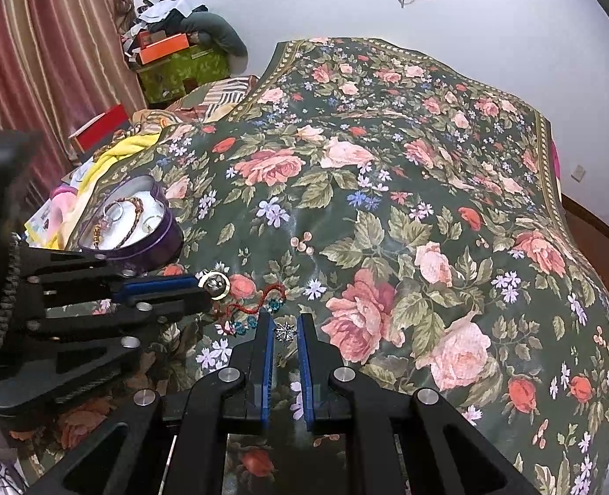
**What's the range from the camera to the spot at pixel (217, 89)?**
0.959 m from the camera.

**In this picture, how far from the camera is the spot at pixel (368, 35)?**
Around 1.058 m.

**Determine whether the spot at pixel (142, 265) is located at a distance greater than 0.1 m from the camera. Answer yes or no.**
yes

